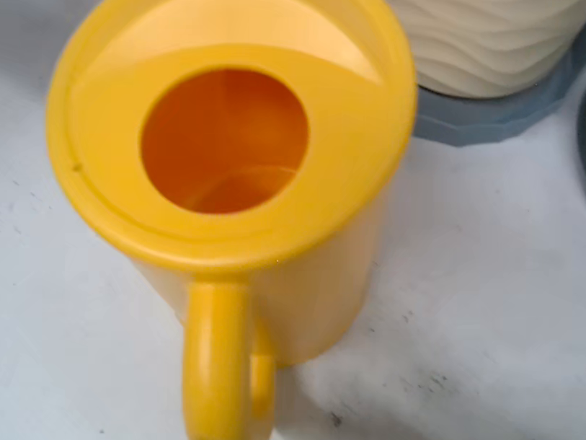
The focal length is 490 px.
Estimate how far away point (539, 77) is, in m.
0.236
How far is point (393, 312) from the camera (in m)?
0.213
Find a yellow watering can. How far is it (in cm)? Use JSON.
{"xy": [203, 61], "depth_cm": 12.5}
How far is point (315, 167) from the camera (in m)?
0.109
